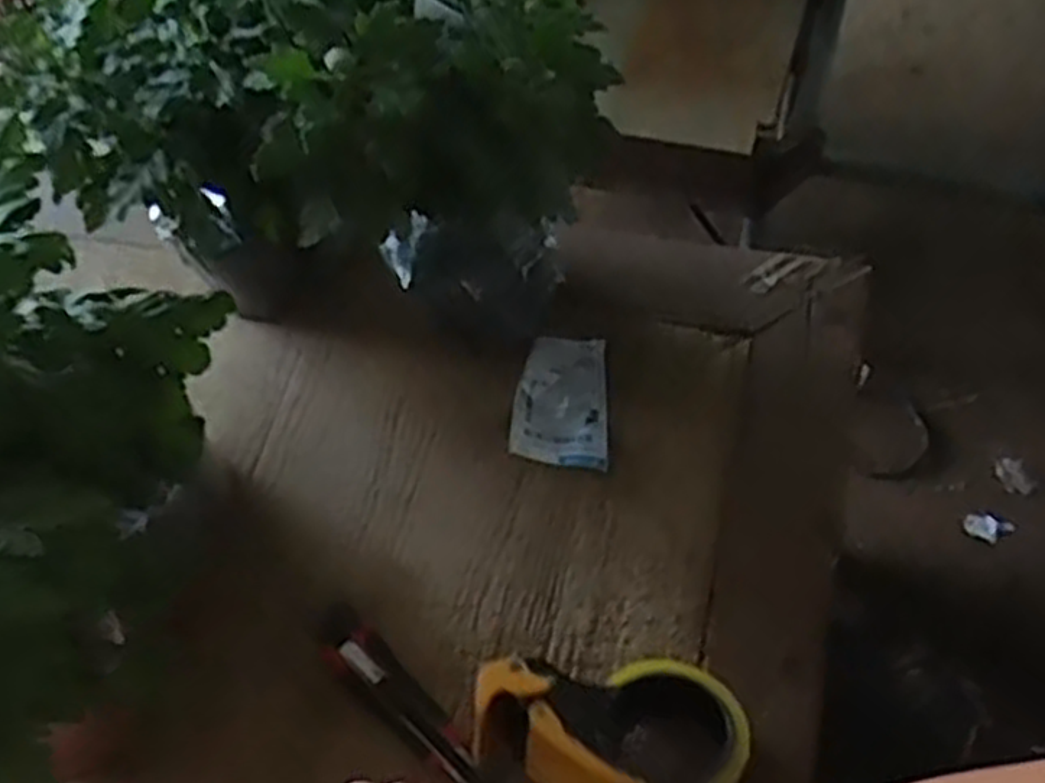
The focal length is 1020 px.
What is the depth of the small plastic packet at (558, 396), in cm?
81.7
